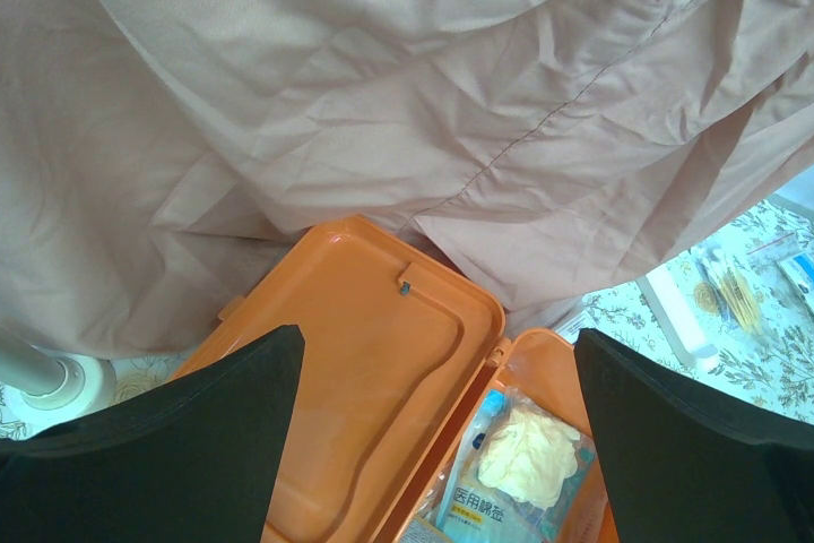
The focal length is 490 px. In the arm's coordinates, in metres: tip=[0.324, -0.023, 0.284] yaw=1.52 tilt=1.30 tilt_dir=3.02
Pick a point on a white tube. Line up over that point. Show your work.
White tube: pixel (3, 359)
Going straight down, the gripper lands at: (372, 417)
Error right in the picture: about -0.204 m
Error up in the picture: about 0.022 m
Picture right, in the arm's axes = (cos(yaw), sin(yaw)) = (cos(1.52), sin(1.52)) = (0.051, 0.999)
Picture up, in the arm's axes = (-sin(yaw), cos(yaw)) = (-0.999, 0.051)
Move = error right * picture right + error up * picture up = -0.204 * (0.051, 0.999) + 0.022 * (-0.999, 0.051) = (-0.032, -0.203) m
Target = tip + move = (0.324, -0.023) + (-0.032, -0.203) = (0.292, -0.226) m
Length of the move = sqrt((-0.032)^2 + (-0.203)^2) = 0.206 m
Lined up to begin with (within 0.02 m)? 0.206 >= 0.02, so no
